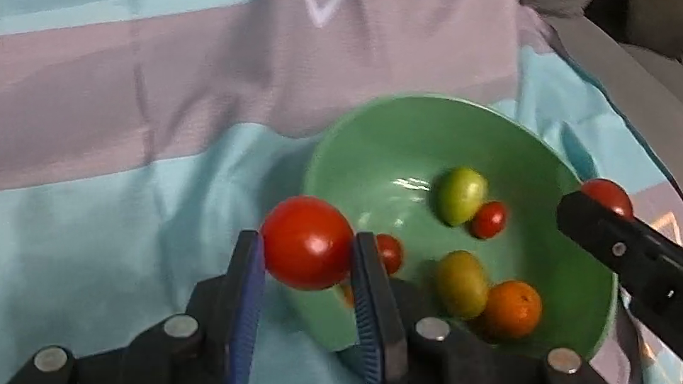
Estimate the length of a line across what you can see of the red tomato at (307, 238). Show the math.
Actual span ≈ 2.8 cm
Opposite edges: (307, 196), (307, 290)
Apparent span = 290 - 196 = 94 px
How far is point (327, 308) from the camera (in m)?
0.178
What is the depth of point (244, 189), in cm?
26.9
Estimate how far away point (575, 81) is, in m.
0.552
